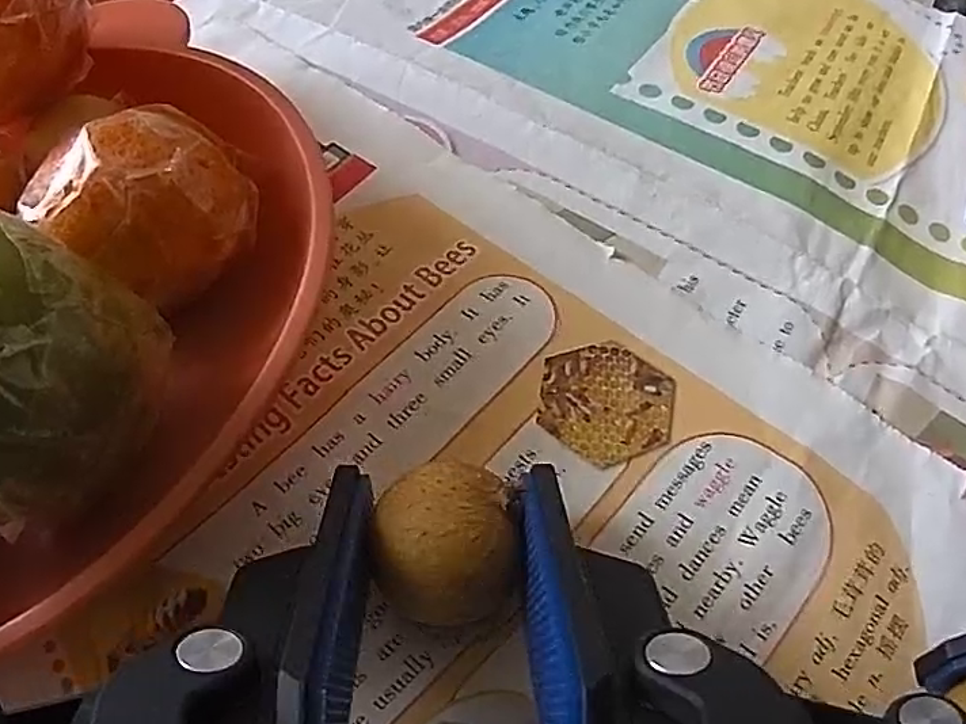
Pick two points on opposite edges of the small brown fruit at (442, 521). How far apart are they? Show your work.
Physical span ≈ 2.4 cm
Edge pixels: (435, 457), (454, 630)
Apparent span = sqrt((454 - 435)^2 + (630 - 457)^2) = 174 px
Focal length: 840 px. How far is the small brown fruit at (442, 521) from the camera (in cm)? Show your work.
Distance = focal length * physical span / apparent span = 840 * 2.4 / 174 = 11.6 cm
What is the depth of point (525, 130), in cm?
18.4
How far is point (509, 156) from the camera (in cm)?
18.0
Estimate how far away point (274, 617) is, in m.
0.089
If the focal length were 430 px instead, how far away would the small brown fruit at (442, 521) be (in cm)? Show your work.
Distance = focal length * physical span / apparent span = 430 * 2.4 / 174 = 5.9 cm
